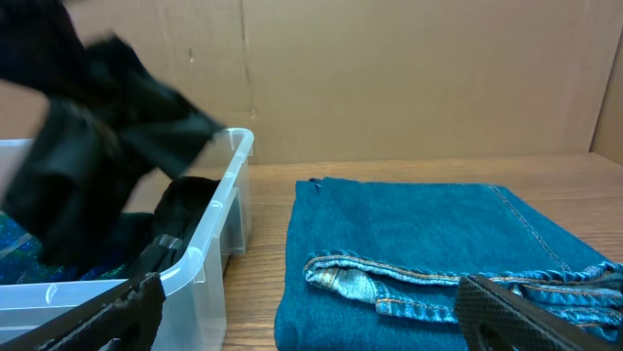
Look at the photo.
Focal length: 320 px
Q1. To reach the container near column 193, row 325, which is stationary, would the blue garment near column 387, row 240 move closer to the camera or farther from the camera?
a. farther b. closer
A1. b.

Q2. What horizontal direction, left or right, takes the blue garment near column 387, row 240 to the black garment near column 102, row 96 in this picture?
a. left b. right
A2. a.

Q3. Does a forward move of 9.6 cm take the gripper's fingertips past the black garment near column 102, row 96?
a. Yes b. No
A3. b.

Q4. Name the horizontal side of the gripper, as seen in the picture, where the container near column 193, row 325 is.
a. left b. right
A4. a.

Q5. Which vertical direction in the image is the container near column 193, row 325 from the blue garment near column 387, row 240? Choose up or down.
a. down b. up
A5. a.

